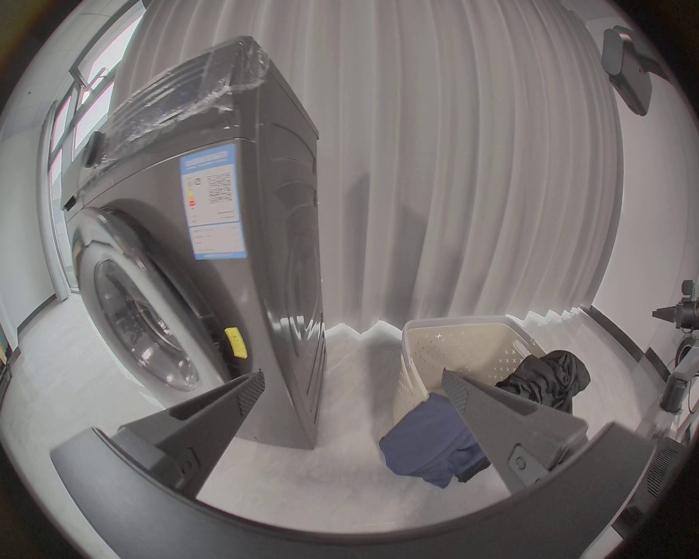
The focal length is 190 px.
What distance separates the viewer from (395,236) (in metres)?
0.788

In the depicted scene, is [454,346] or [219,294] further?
[454,346]

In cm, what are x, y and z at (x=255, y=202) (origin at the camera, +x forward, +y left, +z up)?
(16.7, 9.2, 7.5)

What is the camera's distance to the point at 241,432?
0.407 m

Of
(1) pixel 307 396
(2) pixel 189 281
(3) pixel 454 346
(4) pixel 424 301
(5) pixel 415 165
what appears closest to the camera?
(2) pixel 189 281

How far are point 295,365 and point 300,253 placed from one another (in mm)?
207

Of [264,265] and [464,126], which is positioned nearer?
[264,265]

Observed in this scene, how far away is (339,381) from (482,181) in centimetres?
97.5

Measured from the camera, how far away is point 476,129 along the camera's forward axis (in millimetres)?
510

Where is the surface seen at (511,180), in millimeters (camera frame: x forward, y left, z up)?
(587, -685, 417)

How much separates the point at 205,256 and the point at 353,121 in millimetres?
684

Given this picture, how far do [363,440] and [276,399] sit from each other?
39.0 centimetres

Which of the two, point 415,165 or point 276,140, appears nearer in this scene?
point 276,140

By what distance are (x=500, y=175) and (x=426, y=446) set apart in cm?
97.6

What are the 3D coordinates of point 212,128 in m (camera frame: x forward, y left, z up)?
(0.120, 0.124, 0.138)

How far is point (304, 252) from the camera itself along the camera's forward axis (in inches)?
15.23

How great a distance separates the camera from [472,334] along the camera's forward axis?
506 millimetres

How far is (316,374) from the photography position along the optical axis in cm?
51.5

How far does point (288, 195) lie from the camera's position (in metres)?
0.262

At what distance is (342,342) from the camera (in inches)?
35.00

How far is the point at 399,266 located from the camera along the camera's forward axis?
0.826 m

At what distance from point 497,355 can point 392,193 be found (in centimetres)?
70.1

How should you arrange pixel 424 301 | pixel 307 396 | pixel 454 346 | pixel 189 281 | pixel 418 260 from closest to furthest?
pixel 189 281 → pixel 307 396 → pixel 454 346 → pixel 418 260 → pixel 424 301
